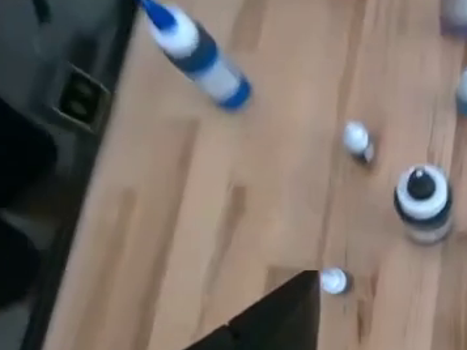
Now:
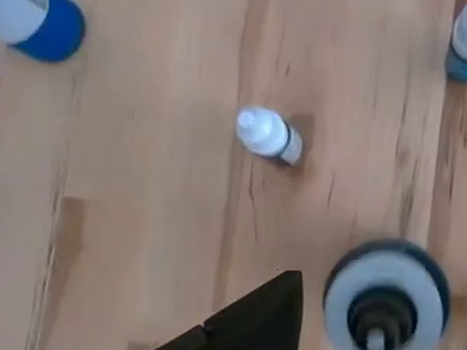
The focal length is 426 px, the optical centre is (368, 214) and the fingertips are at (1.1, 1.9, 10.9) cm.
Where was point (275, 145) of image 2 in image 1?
[362, 146]
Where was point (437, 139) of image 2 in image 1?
[451, 145]
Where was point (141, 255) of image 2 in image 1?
[278, 214]
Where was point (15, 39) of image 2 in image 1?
[224, 98]
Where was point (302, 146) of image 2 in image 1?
[374, 151]
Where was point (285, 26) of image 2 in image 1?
[364, 85]
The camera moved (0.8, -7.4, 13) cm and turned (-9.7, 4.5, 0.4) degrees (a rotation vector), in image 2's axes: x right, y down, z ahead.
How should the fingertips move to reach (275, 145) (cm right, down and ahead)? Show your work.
In image 1: (362, 146)
Lens distortion: small
Without the rotation = (362, 146) rotated by (9.7, -4.5, -0.4) degrees = (327, 69)
Parallax in y = 69 - 145 = -76 px
Pixels from centre = 69 - 214 = -145 px
Depth = (focal length · move down - pixels from centre · move ahead) / parallax = (426 · (-7.4) - (-145) · 13) / (-76) = (-3152.4 - (-1885)) / (-76) = -1267.4 / (-76) = 16.7 cm
Right of the camera = (x - centre x) · depth / focal length = (275 - 368) · 16.7 / 426 = -3.6 cm
Down from the camera = (y - centre y) · depth / focal length = (145 - 214) · 16.7 / 426 = -2.7 cm
Offset = (right, down, depth) - fingertips = (-3.6, -2.7, 16.7) - (1.1, 1.9, 10.9) = (-4.7, -4.6, 5.8) cm
Between the fingers? no
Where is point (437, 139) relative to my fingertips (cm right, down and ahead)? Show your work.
In image 1: (451, 145)
Lens distortion: small
Without the rotation = (451, 145) rotated by (9.7, -4.5, -0.4) degrees = (419, 69)
Parallax in y = 69 - 139 = -70 px
Pixels from centre = 69 - 214 = -145 px
Depth = (focal length · move down - pixels from centre · move ahead) / parallax = (426 · (-7.4) - (-145) · 13) / (-70) = (-3152.4 - (-1885)) / (-70) = -1267.4 / (-70) = 18.1 cm
Right of the camera = (x - centre x) · depth / focal length = (437 - 368) · 18.1 / 426 = 2.9 cm
Down from the camera = (y - centre y) · depth / focal length = (139 - 214) · 18.1 / 426 = -3.2 cm
Offset = (right, down, depth) - fingertips = (2.9, -3.2, 18.1) - (1.1, 1.9, 10.9) = (1.8, -5.1, 7.2) cm
Between the fingers? no
